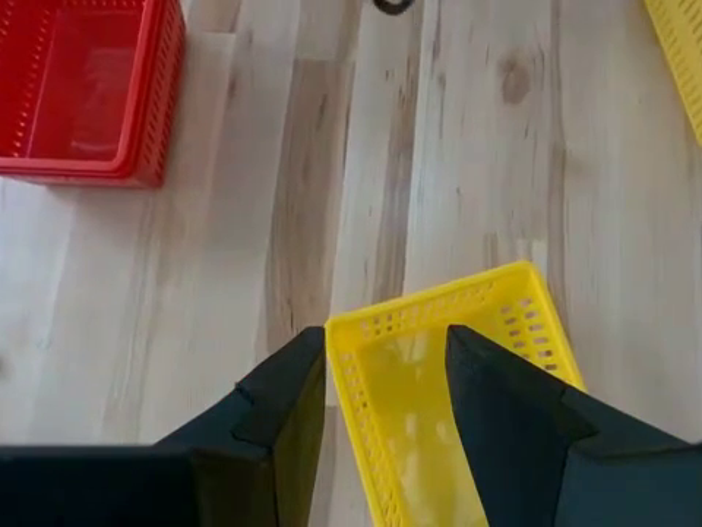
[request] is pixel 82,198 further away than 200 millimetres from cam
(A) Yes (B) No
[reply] A
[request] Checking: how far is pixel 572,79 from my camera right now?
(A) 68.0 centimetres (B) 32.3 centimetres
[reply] B
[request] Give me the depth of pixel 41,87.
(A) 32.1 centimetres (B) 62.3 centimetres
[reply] A
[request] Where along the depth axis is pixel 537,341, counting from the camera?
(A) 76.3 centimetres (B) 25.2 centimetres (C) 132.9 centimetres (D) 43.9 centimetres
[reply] B
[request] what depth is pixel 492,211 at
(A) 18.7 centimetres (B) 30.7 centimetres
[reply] B
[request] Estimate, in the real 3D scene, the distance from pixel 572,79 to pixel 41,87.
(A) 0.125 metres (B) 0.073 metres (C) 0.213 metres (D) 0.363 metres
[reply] D
